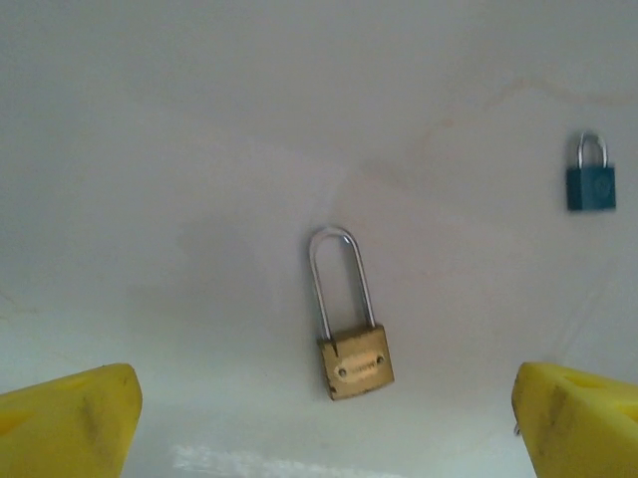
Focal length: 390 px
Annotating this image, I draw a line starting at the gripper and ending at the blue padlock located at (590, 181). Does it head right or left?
Right.
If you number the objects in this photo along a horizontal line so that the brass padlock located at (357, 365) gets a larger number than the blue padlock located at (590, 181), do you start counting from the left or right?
Right.
